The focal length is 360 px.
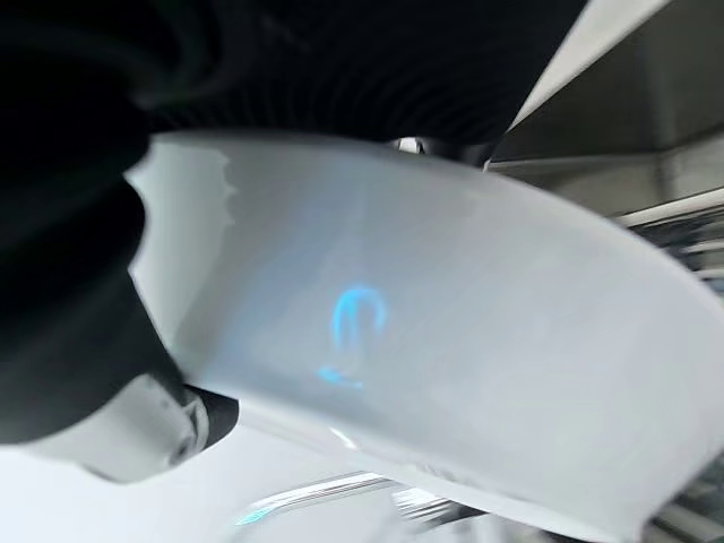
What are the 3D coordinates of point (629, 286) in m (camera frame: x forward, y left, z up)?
(0.065, -0.051, 0.000)

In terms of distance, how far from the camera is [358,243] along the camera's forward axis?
6.8 centimetres

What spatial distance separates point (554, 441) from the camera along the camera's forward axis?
0.261 ft

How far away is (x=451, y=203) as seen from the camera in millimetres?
63

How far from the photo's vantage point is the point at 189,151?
6.5cm

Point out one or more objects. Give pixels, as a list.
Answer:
- bowl [430,341]

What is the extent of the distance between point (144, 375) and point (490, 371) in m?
0.069

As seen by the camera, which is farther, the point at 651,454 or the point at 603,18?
the point at 603,18

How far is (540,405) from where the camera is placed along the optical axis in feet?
0.252

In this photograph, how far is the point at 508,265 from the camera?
6.6 centimetres

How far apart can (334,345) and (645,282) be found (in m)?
0.059

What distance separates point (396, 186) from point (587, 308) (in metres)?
0.043

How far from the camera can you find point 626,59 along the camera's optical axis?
0.222 metres

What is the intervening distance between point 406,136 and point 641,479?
96 millimetres

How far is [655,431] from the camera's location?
77 mm

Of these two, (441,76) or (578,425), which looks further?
(578,425)

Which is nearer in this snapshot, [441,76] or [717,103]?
[441,76]

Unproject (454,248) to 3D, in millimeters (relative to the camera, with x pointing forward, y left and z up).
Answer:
(66, -20, 8)
